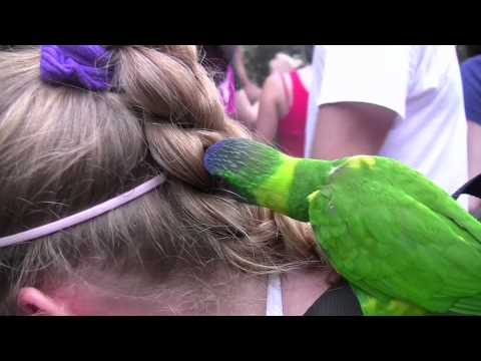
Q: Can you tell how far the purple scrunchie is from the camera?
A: roughly 21.3 inches
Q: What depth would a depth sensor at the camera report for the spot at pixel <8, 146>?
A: roughly 20.8 inches
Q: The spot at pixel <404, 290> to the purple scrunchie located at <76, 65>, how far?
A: roughly 12.8 inches
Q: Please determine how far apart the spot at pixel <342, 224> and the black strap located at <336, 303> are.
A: roughly 2.9 inches
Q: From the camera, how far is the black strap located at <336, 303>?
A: roughly 22.0 inches
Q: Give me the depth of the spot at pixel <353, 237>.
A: roughly 23.6 inches
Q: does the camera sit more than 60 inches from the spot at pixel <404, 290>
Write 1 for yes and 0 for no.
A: 0
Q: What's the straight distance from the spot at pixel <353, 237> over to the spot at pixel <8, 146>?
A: roughly 11.5 inches
